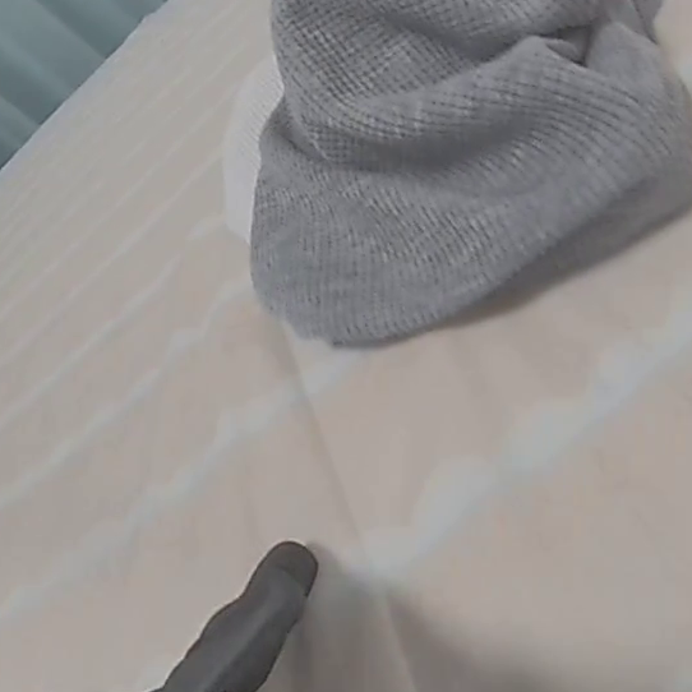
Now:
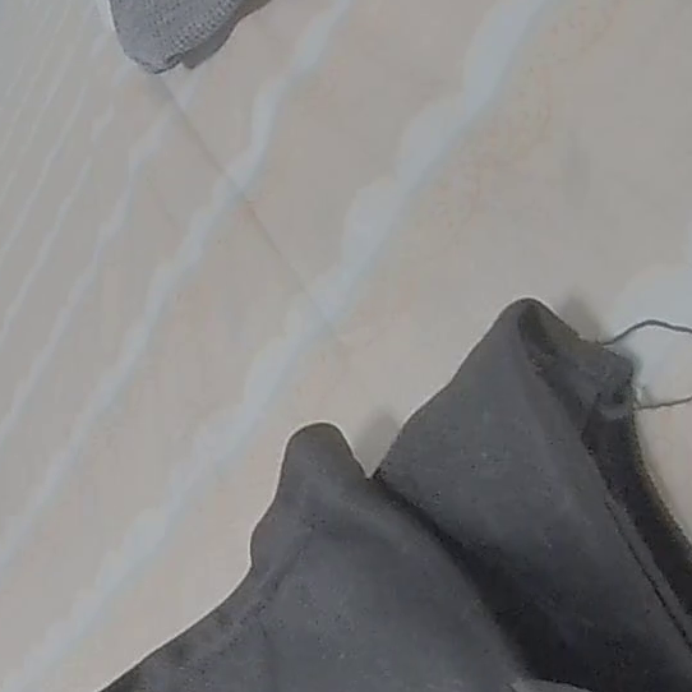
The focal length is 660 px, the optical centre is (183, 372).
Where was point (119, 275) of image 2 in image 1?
[165, 574]
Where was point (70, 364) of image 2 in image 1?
[66, 642]
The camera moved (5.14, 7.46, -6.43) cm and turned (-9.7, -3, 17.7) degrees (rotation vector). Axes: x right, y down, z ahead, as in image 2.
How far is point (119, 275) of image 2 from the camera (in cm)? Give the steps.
In image 1: (165, 574)
Lens distortion: small
Corrected for the turn = (165, 574) rotated by (9.7, 3, -17.7) degrees = (243, 450)
Parallax in y = 450 − 275 = 175 px
Pixels from centre = 450 − 372 = 78 px
Depth = (focal length × move down − pixels from centre × move ahead) / parallax = (660 × 7.46 − 78 × (-6.43)) / 175 = (4923.6 − (-501.54)) / 175 = 5425.14 / 175 = 31.0 cm
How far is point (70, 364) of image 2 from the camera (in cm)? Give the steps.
In image 1: (66, 642)
Lens distortion: too large to triangulate
Depth ≈ 32.9 cm
